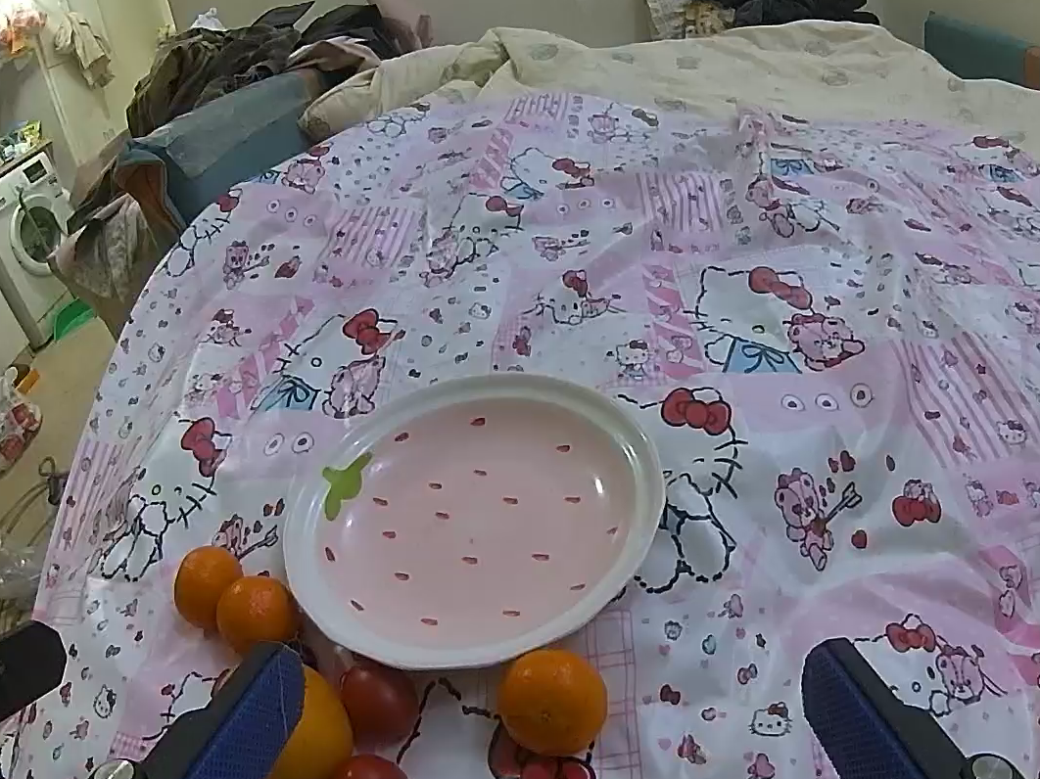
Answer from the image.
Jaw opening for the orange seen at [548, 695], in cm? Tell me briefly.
4.2 centimeters
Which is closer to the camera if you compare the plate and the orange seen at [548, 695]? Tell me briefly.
the orange
